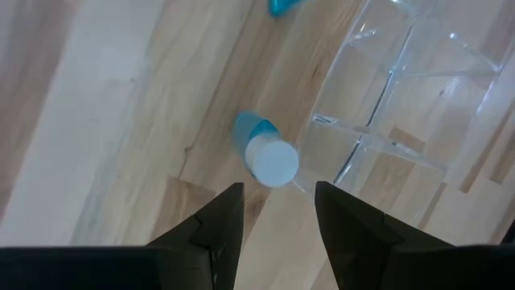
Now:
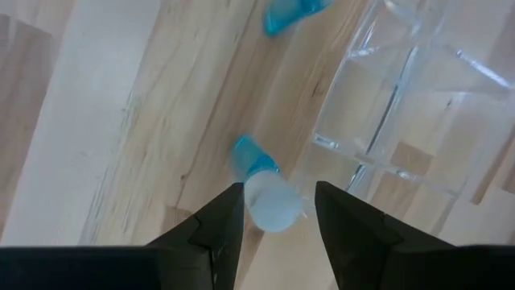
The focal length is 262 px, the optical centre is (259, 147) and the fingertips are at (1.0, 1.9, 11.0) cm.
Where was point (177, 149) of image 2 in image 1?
[182, 121]
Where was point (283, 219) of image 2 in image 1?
[285, 176]
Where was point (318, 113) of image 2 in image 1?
[316, 95]
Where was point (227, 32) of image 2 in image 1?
[235, 9]
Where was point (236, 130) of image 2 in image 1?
[239, 108]
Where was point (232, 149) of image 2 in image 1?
[234, 125]
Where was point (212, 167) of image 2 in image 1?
[214, 140]
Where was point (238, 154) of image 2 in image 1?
[240, 128]
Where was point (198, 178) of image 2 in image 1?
[201, 150]
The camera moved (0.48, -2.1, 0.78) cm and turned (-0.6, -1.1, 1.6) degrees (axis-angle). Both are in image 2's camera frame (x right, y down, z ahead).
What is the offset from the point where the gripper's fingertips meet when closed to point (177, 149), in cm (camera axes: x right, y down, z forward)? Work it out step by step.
Same point in image 1: (182, 121)
Lens distortion: small
With the camera's turn undone = (182, 121) rotated by (0.6, 1.1, -1.6) degrees = (187, 120)
Parallax in y = 120 - 149 = -29 px
Pixels from centre = 120 - 147 = -27 px
Depth = (focal length × move down - pixels from centre × move ahead) / parallax = (262 × (-2.1) - (-27) × 0.78) / (-29) = (-550.2 - (-21.06)) / (-29) = -529.14 / (-29) = 18.2 cm
Right of the camera = (x - centre x) × depth / focal length = (177 - 259) × 18.2 / 262 = -5.7 cm
Down from the camera = (y - centre y) × depth / focal length = (149 - 147) × 18.2 / 262 = 0.1 cm
From the fingertips = (right, down, depth) - fingertips = (-5.7, 0.1, 18.2) - (1.0, 1.9, 11.0) = (-6.7, -1.8, 7.2) cm
Is that point where the fingertips would close? no
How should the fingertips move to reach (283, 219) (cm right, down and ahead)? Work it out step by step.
Same point in image 1: (285, 176)
Lens distortion: small
With the camera's turn undone = (285, 176) rotated by (0.6, 1.1, -1.6) degrees = (291, 172)
Parallax in y = 172 - 219 = -47 px
Pixels from centre = 172 - 147 = 25 px
Depth = (focal length × move down - pixels from centre × move ahead) / parallax = (262 × (-2.1) - 25 × 0.78) / (-47) = (-550.2 - 19.5) / (-47) = -569.7 / (-47) = 12.1 cm
Right of the camera = (x - centre x) × depth / focal length = (283 - 259) × 12.1 / 262 = 1.1 cm
Down from the camera = (y - centre y) × depth / focal length = (219 - 147) × 12.1 / 262 = 3.3 cm
From the fingertips = (right, down, depth) - fingertips = (1.1, 3.3, 12.1) - (1.0, 1.9, 11.0) = (0.1, 1.4, 1.1) cm
Is that point where the fingertips would close? maybe
